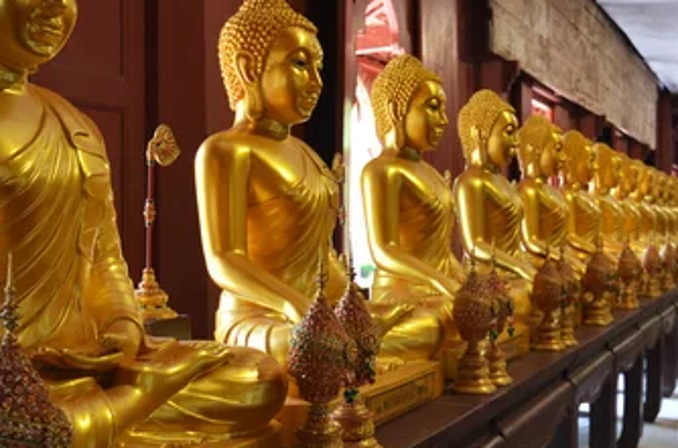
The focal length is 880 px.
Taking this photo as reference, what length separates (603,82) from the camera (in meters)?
10.1

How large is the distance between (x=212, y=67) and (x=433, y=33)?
2395mm

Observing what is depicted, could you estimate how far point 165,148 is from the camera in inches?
98.1

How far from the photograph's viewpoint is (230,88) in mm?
2192

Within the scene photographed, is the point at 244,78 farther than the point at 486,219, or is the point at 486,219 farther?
the point at 486,219

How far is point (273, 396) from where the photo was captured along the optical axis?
144 centimetres

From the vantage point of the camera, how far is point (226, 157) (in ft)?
6.77

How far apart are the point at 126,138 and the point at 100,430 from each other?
202 centimetres

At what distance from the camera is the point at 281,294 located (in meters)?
1.96

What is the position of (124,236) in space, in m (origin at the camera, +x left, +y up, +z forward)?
(0.72, -0.04, 3.03)

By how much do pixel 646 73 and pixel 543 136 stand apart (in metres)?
10.4

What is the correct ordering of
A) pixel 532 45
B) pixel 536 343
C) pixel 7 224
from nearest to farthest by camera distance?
1. pixel 7 224
2. pixel 536 343
3. pixel 532 45

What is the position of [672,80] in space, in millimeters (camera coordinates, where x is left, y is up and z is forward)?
(-5560, 2406, 14144)

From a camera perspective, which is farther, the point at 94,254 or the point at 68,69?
the point at 68,69

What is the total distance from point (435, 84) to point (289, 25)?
2.67 feet

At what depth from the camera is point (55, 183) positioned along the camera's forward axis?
1416mm

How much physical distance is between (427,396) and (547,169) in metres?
2.20

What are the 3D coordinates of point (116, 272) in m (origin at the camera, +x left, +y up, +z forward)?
(0.39, -0.09, 1.61)

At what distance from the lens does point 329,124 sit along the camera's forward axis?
421 cm

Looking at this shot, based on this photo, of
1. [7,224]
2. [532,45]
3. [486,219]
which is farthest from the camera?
[532,45]

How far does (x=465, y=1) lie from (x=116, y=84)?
3619 mm

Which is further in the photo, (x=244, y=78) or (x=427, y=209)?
(x=427, y=209)

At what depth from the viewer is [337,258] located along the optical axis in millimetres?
2400
